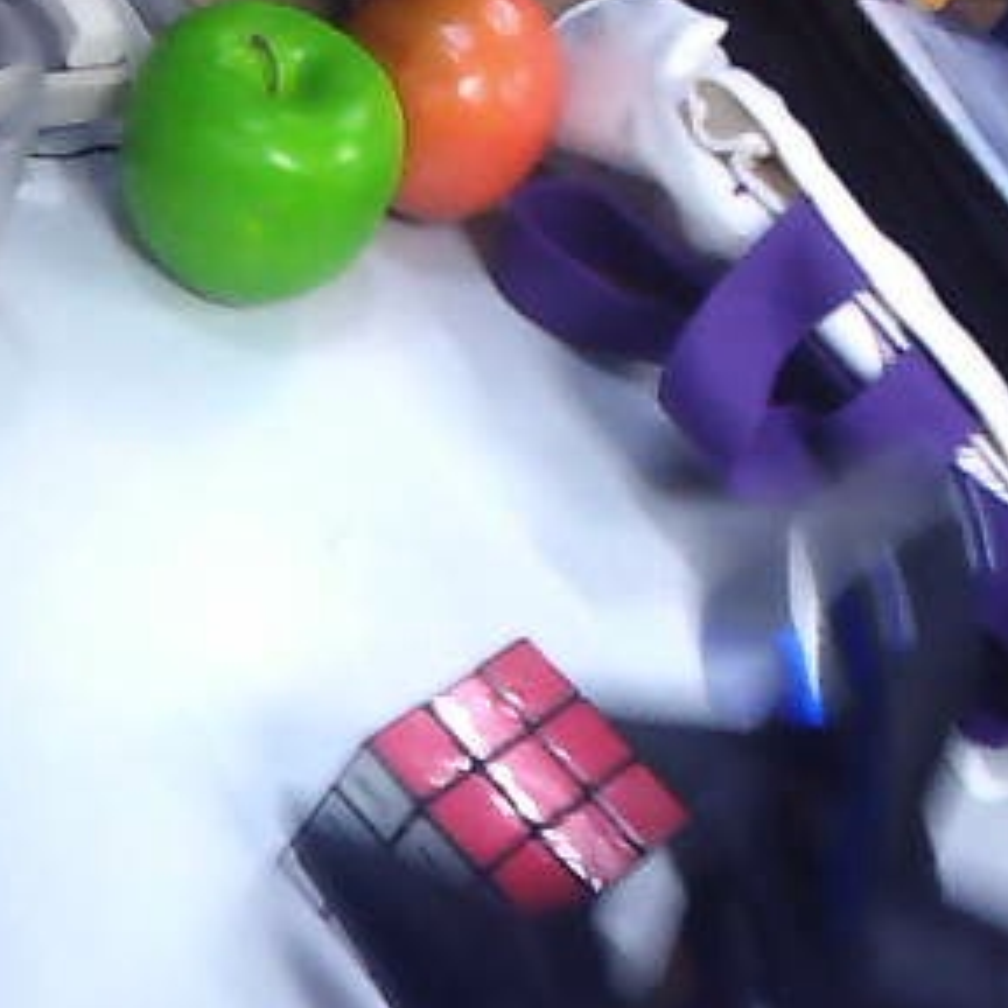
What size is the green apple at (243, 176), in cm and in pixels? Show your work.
Real size ≈ 8.1 cm
Endpoints: (190, 284), (322, 21)
Size in pixels = √((322 - 190)² + (284 - 21)²) = 294 px
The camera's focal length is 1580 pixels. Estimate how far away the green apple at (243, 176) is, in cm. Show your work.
Depth = focal length · real size / size in pixels = 1580 · 8.1 / 294 = 43.5 cm
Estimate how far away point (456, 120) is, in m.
0.482
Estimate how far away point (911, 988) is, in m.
0.280
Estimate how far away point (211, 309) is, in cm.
47.2
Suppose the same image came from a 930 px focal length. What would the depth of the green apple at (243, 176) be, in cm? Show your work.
Depth = focal length · real size / size in pixels = 930 · 8.1 / 294 = 25.6 cm
